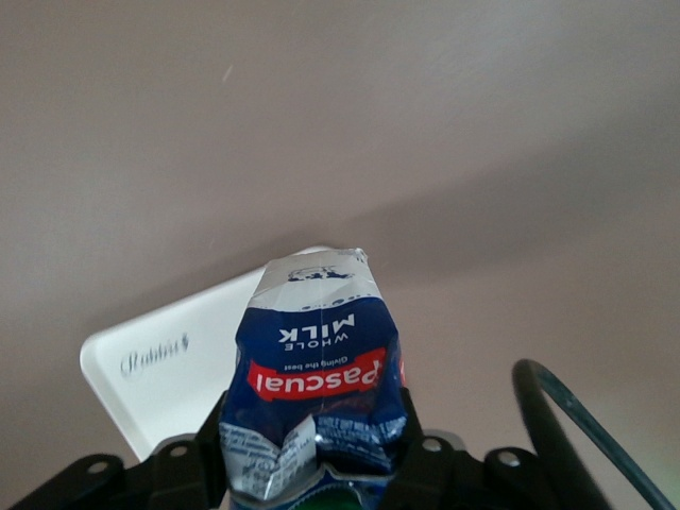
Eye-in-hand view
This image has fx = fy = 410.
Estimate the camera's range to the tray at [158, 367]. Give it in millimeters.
440 millimeters

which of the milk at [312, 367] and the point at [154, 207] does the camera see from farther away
the point at [154, 207]

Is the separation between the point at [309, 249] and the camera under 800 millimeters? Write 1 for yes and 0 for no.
1

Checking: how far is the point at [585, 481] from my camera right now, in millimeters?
93 millimeters

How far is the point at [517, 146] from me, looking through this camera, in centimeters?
38.3 centimeters

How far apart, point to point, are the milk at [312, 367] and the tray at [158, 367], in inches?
14.8 inches

